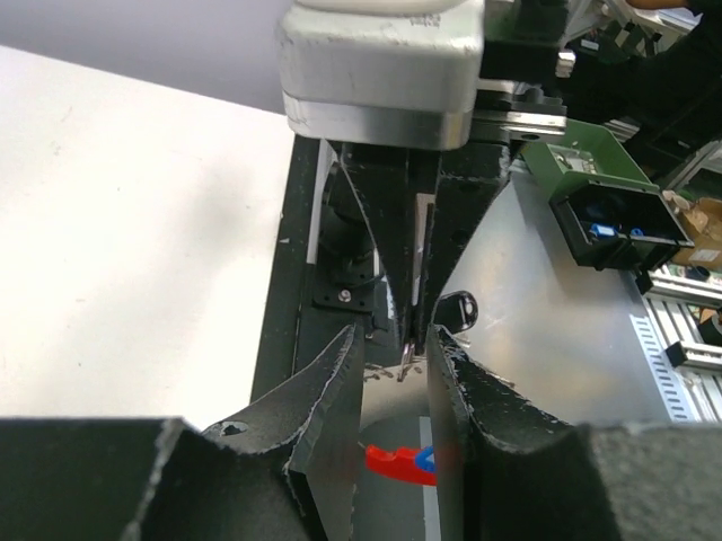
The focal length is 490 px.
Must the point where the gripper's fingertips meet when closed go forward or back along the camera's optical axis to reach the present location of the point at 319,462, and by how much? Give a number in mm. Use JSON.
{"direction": "back", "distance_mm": 75}

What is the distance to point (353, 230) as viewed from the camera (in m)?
0.548

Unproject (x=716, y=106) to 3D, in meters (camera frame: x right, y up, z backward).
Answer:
(1.142, 0.528, -1.468)

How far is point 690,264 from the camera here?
226.8cm

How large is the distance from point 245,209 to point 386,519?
0.377 metres

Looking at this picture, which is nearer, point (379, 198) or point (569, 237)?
point (379, 198)

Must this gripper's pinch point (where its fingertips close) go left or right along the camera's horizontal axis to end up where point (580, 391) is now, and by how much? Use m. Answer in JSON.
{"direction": "right", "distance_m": 0.251}

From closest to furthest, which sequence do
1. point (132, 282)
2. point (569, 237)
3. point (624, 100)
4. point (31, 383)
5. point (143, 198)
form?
point (31, 383)
point (132, 282)
point (143, 198)
point (569, 237)
point (624, 100)

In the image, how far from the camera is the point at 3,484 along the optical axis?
0.109 feet

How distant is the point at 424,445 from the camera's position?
0.466 metres

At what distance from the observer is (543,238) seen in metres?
0.720

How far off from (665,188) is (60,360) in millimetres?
2597

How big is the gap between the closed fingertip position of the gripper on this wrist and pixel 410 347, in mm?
85

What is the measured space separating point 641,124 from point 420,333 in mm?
1924

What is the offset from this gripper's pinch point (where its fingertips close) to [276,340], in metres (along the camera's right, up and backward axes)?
(-0.095, -0.051, -0.353)

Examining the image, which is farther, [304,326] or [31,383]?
[304,326]

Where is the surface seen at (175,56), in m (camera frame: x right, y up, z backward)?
(-0.267, 0.309, -0.731)

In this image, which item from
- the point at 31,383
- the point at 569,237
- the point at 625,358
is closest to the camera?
the point at 31,383

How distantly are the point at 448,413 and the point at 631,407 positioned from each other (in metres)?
0.582

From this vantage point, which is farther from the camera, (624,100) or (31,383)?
(624,100)

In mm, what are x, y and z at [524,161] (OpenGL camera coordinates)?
(287, 191, -841)

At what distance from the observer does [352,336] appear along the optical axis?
131mm

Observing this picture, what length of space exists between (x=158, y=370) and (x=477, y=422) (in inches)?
16.95

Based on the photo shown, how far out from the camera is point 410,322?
0.222 metres

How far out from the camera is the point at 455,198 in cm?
16.5

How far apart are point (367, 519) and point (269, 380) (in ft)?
0.501

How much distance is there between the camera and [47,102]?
2.054 feet
